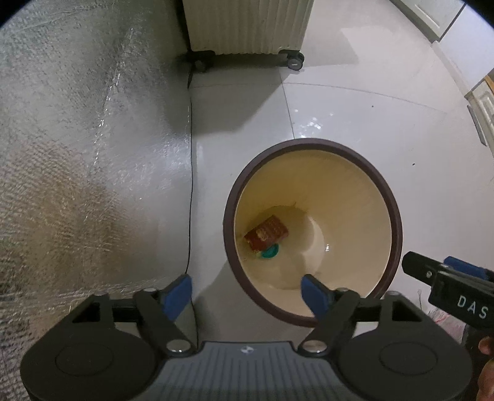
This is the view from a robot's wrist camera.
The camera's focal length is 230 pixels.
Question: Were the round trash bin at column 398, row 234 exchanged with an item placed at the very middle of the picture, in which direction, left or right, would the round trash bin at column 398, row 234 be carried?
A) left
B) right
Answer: A

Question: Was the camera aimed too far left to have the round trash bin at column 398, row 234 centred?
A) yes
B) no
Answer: A

